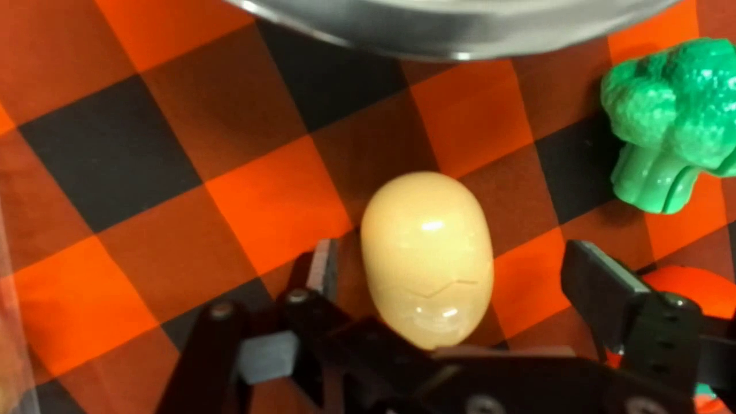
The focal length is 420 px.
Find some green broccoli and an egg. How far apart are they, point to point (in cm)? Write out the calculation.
Green broccoli: pixel (668, 91), depth ~ 13.5 cm
Egg: pixel (425, 236), depth ~ 12.6 cm
Difference in the image plane ~ 9.1 cm
Depth difference = 13.5 - 12.6 = 0.9 cm
Straight-line distance = sqrt(difference in the image plane**2 + depth difference**2) = sqrt(9.1**2 + 0.9**2) = 9.1 cm
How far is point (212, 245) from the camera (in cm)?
15.4
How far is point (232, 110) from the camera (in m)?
0.144
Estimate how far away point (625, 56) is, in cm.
16.7
